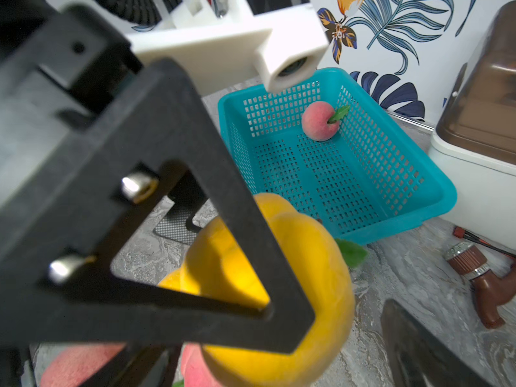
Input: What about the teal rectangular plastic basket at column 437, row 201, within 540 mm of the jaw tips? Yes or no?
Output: yes
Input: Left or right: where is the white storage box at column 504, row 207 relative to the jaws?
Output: right
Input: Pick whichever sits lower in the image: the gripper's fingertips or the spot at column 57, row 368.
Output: the spot at column 57, row 368
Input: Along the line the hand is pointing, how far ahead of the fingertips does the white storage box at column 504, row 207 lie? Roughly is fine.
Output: approximately 6 in
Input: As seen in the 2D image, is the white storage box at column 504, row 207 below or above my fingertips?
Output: above
